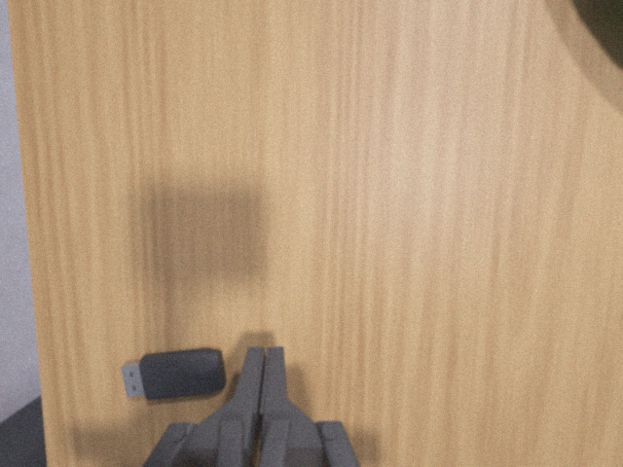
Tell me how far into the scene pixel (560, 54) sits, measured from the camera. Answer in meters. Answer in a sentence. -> The distance from the camera to pixel (560, 54) is 0.115 meters.
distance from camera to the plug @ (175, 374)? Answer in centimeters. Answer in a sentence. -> The estimated depth of the plug @ (175, 374) from the camera is 12.8 centimeters.
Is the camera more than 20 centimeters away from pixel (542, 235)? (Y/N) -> N
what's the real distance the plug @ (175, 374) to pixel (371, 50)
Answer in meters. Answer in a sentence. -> The Euclidean distance from the plug @ (175, 374) to pixel (371, 50) measures 0.153 meters.
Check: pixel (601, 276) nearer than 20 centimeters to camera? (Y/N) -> Y
